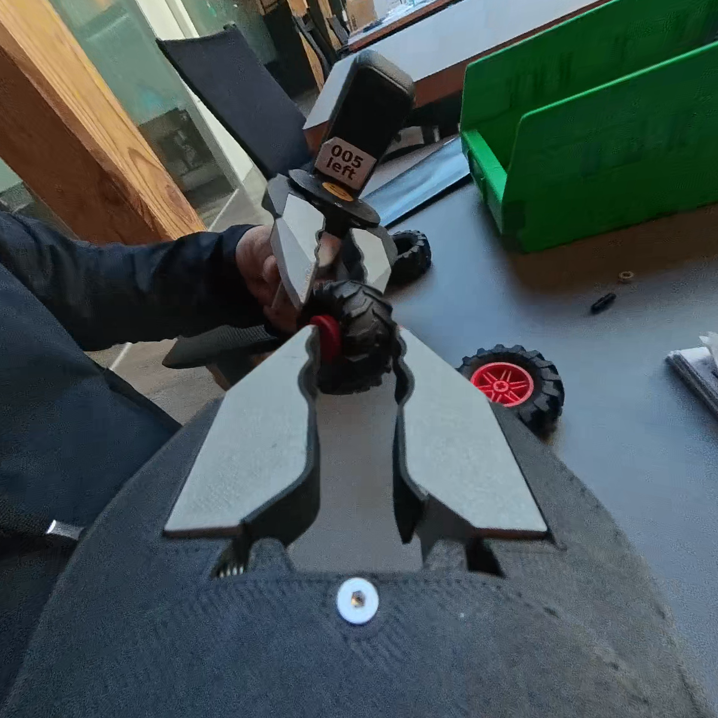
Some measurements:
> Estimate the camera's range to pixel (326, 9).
Close to 452.5 cm.
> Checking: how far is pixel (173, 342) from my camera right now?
The depth is 200.6 cm.
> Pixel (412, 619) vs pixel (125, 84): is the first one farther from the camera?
no
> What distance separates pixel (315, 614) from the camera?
4.8 cm, roughly.
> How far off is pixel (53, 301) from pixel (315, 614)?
Straight line: 38.9 cm.
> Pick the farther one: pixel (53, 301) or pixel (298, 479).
Pixel (53, 301) is the more distant one.
